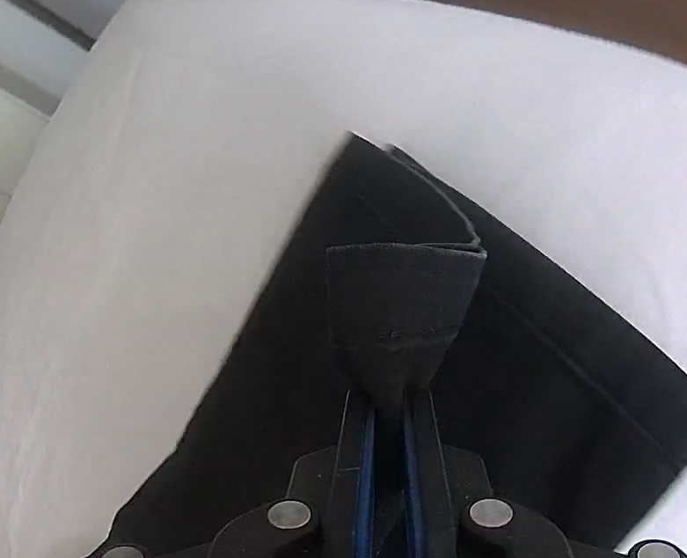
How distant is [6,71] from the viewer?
7.421 feet

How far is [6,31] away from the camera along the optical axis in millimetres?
2258

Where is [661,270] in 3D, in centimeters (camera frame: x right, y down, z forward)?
(9.1, -0.2, 13.7)

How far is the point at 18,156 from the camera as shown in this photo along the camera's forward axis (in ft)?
7.18

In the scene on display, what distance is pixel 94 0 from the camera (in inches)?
114.80

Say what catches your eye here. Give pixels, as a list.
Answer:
- stitched hem [398,308]

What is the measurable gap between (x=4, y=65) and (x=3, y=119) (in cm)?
51.4

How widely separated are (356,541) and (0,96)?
2.64m

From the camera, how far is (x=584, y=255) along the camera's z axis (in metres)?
0.16

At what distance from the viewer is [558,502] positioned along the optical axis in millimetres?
132

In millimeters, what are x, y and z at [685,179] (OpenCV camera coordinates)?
(104, -31, 141)

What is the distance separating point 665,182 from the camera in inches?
5.74

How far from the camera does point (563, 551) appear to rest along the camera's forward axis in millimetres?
65
